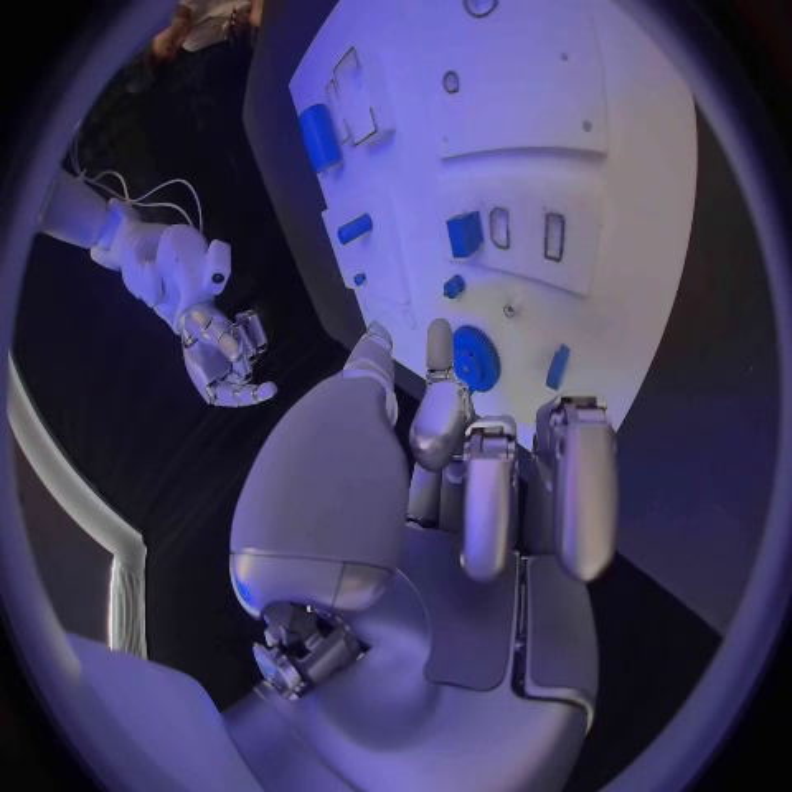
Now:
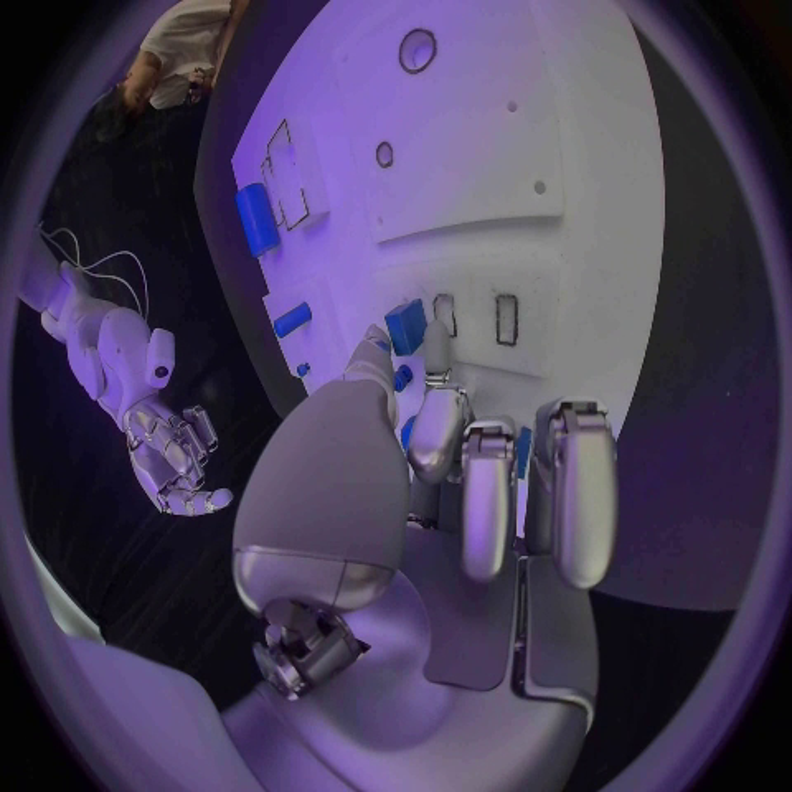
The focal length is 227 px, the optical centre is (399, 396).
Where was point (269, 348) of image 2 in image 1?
[324, 261]
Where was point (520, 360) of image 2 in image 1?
[564, 276]
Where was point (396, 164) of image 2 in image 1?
[462, 91]
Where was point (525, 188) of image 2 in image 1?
[574, 125]
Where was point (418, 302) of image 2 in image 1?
[476, 214]
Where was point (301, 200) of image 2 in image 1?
[369, 118]
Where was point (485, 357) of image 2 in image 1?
[534, 269]
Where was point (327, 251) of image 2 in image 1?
[391, 166]
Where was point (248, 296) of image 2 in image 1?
[304, 212]
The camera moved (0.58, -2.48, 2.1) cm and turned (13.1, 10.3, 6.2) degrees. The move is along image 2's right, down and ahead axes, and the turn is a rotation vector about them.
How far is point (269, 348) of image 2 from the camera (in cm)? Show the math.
In image 1: (324, 261)
Lens distortion: too large to triangulate
Depth by eye: about 38.3 cm
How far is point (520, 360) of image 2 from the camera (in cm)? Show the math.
In image 1: (564, 276)
Lens distortion: too large to triangulate
Depth by eye: about 11.9 cm
